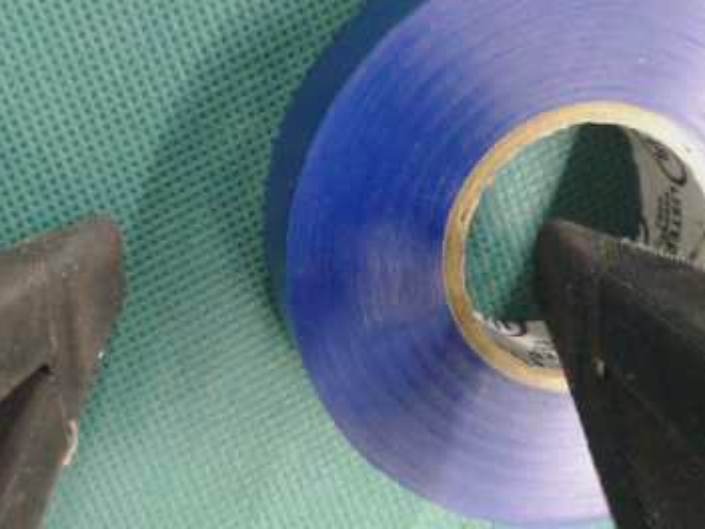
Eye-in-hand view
<question>Depth estimate for the point at (331, 265), please. [cm] Round it.</question>
<answer>15 cm.</answer>
<question>The point at (5, 365) is how far from the camera in cm? Round it.</question>
<answer>13 cm.</answer>
<question>How far does the point at (23, 419) lie from the point of view of this shot in cm? Round it.</question>
<answer>14 cm.</answer>
<question>i need the depth for the point at (375, 407)
[cm] Round it.</question>
<answer>16 cm.</answer>
<question>What is the depth value of the point at (439, 175) in cm? Round it.</question>
<answer>15 cm.</answer>
<question>How far is the point at (5, 365) located from the point at (439, 175) in cm? Round it.</question>
<answer>5 cm.</answer>
<question>From where this photo was taken, how far away is the point at (79, 339) in cm? Round it.</question>
<answer>16 cm.</answer>
